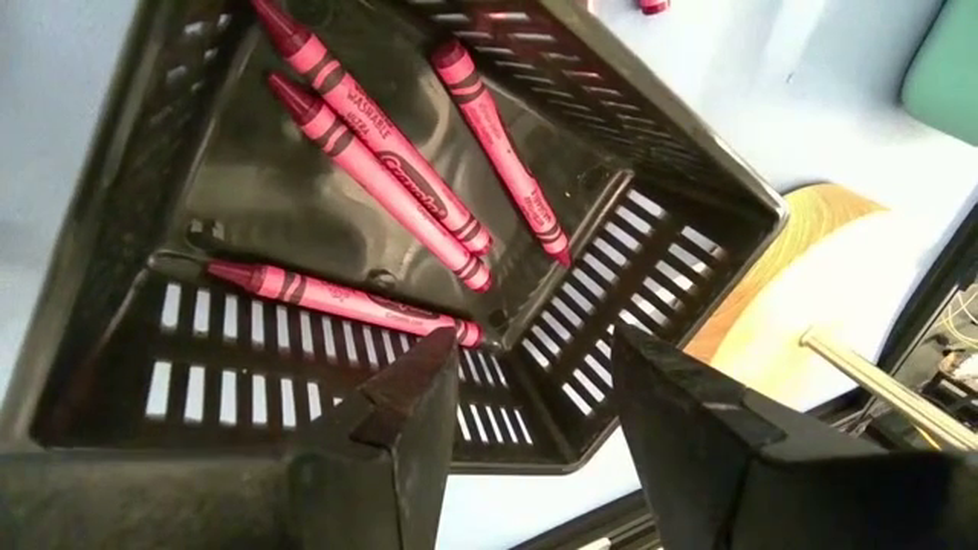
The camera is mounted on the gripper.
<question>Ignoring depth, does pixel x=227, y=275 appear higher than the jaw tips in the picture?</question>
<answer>Yes.</answer>
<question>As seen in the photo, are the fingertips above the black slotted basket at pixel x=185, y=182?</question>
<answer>No.</answer>
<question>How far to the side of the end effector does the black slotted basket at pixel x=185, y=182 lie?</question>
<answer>Just about 0.084 metres left.</answer>
